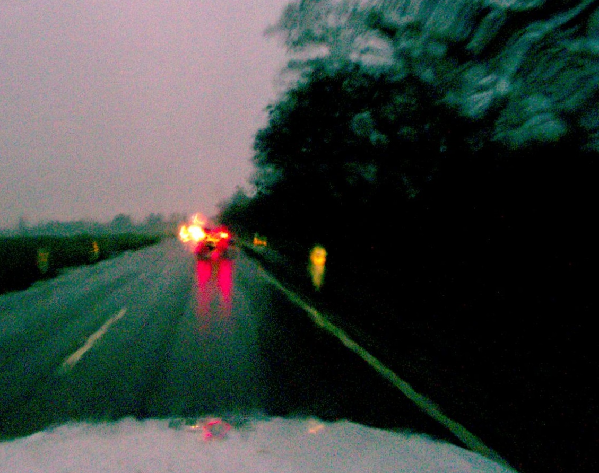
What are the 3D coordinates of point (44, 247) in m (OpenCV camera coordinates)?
(-9.36, 0.42, 17.40)

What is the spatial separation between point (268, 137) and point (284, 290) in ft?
50.9

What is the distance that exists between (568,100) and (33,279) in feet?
56.2

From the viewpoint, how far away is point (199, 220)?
2512 centimetres

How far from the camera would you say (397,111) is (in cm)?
1955

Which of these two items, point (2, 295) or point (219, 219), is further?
point (219, 219)

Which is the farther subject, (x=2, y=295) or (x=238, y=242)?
(x=238, y=242)

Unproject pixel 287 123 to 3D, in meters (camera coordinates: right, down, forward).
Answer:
(-1.01, -6.64, 31.04)

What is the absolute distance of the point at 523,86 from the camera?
12.4 m

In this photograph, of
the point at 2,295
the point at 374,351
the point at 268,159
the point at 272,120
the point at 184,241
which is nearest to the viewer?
the point at 374,351

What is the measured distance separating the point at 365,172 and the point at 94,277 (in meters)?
14.7

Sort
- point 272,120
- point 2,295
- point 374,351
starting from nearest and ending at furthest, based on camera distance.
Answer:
point 374,351 < point 2,295 < point 272,120

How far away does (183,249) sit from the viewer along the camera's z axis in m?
25.0

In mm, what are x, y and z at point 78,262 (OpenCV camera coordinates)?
(-11537, 1365, 24966)

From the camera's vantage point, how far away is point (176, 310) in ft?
29.6

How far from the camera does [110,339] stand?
22.6 feet

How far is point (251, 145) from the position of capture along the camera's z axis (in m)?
32.0

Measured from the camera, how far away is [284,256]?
1325 centimetres

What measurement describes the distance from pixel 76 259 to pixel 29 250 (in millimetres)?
8364

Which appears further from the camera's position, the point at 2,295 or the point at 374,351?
the point at 2,295

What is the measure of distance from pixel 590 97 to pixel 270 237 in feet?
51.4

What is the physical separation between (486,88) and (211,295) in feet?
50.5

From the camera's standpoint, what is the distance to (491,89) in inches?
586
